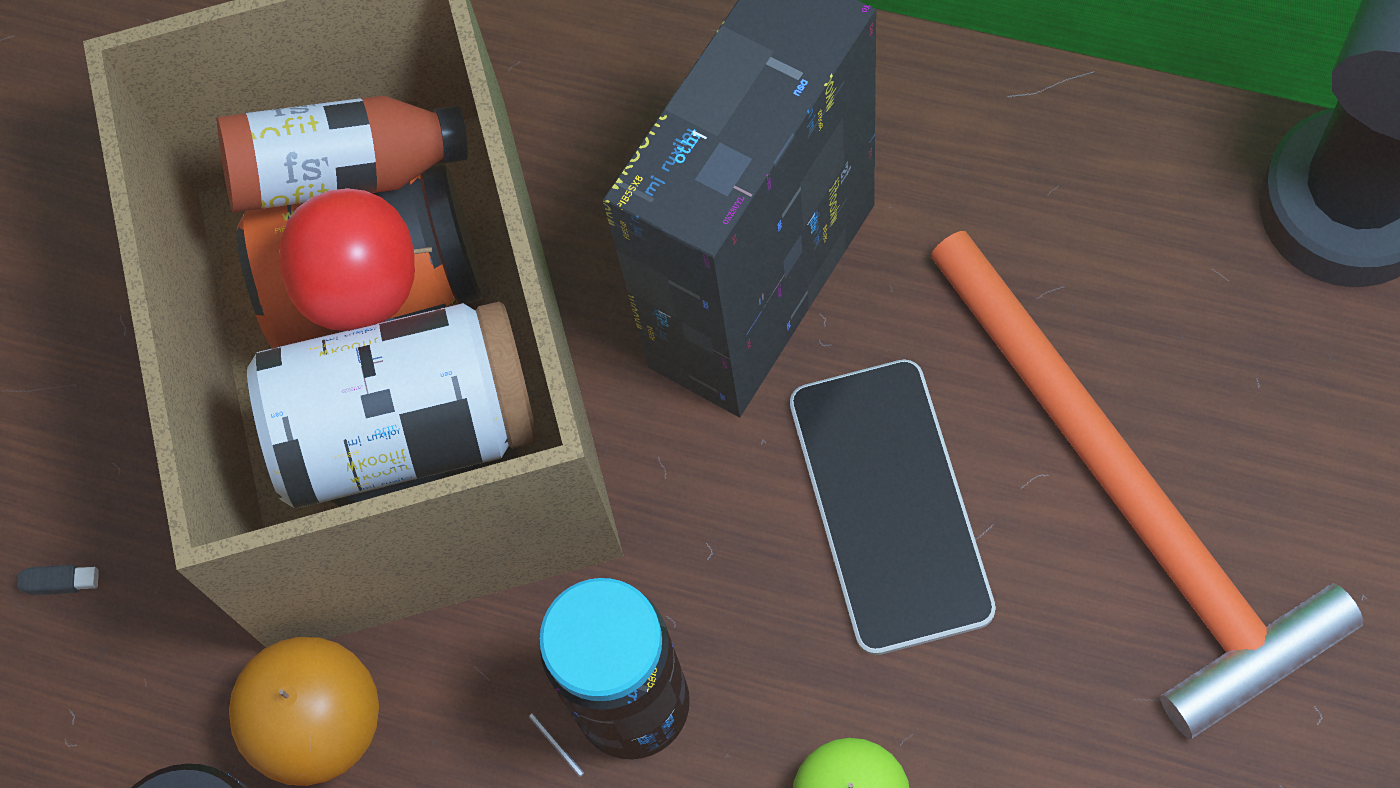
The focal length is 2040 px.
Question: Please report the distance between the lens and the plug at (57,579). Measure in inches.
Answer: 44.7 inches.

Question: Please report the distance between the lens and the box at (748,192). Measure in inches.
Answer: 37.8 inches.

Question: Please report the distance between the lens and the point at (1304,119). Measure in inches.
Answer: 45.5 inches.

